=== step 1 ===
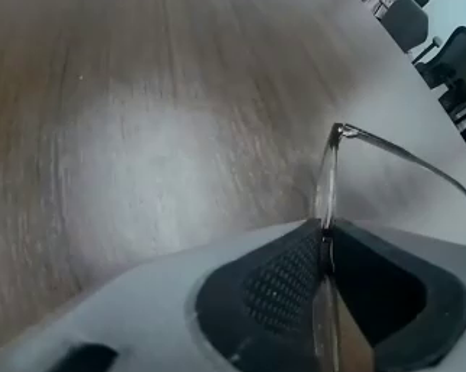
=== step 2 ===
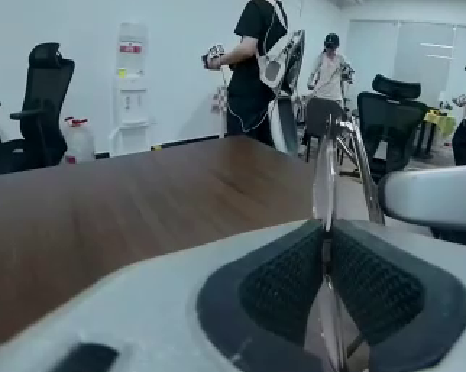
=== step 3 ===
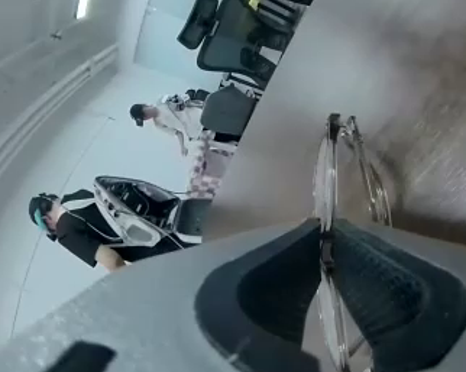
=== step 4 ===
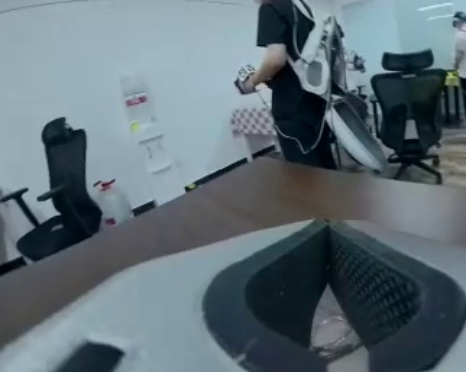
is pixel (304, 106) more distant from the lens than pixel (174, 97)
No.
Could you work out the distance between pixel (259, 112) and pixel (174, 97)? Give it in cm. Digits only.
91.2
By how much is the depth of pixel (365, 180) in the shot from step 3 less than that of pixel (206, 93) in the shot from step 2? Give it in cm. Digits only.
242.3
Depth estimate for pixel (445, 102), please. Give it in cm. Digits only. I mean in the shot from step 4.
192.0
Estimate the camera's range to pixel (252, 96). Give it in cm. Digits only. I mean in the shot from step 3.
183.1
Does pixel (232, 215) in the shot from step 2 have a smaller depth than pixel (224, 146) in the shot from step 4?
Yes.
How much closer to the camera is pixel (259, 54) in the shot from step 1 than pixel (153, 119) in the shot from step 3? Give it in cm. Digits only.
217.4
